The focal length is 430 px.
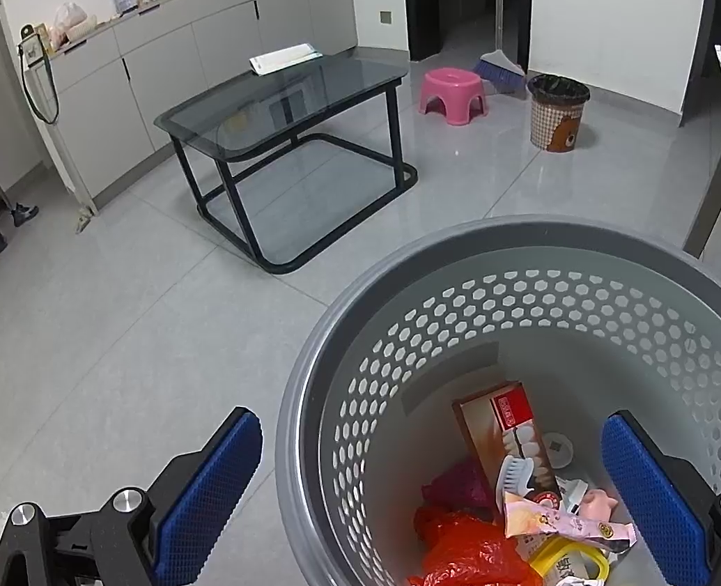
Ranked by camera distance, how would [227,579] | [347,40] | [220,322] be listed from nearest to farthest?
[227,579], [220,322], [347,40]

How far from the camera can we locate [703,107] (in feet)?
5.89

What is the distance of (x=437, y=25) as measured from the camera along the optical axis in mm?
2482

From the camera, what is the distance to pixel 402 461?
11.64 inches

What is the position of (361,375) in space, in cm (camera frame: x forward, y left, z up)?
(23.6, 0.0, -4.6)

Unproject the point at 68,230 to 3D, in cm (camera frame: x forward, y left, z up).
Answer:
(180.8, 152.1, 30.6)

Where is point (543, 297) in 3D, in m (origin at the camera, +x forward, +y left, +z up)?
(0.272, -0.124, -0.003)

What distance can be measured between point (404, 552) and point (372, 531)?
65 mm

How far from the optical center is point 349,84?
120.6 centimetres

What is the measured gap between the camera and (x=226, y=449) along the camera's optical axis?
94 millimetres

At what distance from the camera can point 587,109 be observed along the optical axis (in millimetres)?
1797

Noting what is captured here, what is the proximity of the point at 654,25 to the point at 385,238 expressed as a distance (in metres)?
1.76

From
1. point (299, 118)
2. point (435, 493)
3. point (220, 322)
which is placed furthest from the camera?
point (220, 322)

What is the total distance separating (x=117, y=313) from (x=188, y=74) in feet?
4.32

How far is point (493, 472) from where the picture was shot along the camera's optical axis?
0.943 ft

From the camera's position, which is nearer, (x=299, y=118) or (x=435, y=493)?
(x=435, y=493)

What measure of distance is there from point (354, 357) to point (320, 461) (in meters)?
0.06

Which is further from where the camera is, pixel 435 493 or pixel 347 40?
pixel 347 40

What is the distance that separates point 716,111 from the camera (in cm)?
175.8

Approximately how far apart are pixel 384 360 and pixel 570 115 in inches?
63.07

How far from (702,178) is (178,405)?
211.4 cm

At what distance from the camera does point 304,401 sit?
18.3cm
